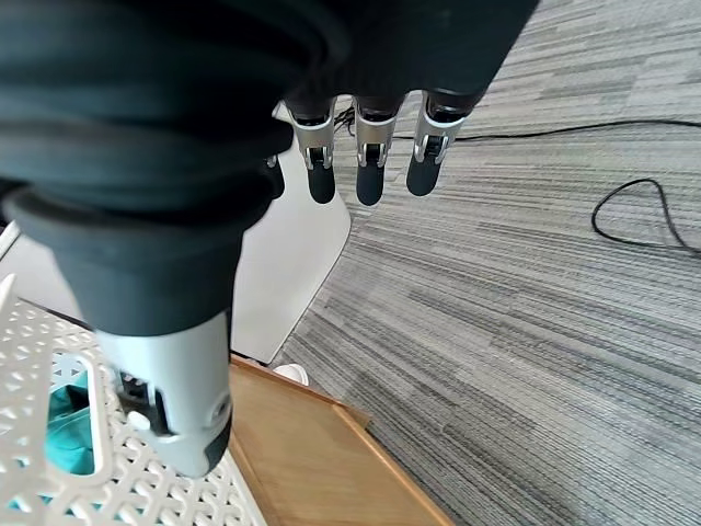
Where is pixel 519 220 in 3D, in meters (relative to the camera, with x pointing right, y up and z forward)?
(0.311, 0.098, 0.578)

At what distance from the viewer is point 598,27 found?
677mm

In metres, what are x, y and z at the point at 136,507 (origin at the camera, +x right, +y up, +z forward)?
(-0.080, -0.092, 0.136)

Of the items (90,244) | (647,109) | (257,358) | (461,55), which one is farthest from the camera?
(257,358)

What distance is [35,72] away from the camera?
1.47 inches

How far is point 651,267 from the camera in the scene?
0.436 m

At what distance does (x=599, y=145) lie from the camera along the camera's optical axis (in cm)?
55.7

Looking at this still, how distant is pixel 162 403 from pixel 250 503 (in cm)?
14.6

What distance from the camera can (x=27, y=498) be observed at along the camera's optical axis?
116 millimetres

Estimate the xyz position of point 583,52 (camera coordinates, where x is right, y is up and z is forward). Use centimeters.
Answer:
(49.1, 44.9, 67.1)

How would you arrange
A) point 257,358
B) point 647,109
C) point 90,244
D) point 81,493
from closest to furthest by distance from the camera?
point 90,244 < point 81,493 < point 647,109 < point 257,358

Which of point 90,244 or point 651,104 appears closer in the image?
point 90,244

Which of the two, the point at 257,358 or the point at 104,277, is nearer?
the point at 104,277

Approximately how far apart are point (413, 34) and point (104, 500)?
0.588 ft

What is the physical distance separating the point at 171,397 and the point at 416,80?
8.7cm

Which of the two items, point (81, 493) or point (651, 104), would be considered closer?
point (81, 493)

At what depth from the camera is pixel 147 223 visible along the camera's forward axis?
2.03 inches

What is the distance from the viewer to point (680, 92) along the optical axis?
0.518 m

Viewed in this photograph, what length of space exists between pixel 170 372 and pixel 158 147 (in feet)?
0.139

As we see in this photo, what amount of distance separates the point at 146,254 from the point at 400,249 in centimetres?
67.5

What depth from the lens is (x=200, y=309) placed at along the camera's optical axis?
65 millimetres

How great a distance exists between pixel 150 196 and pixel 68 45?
0.019 m

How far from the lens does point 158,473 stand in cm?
15.9
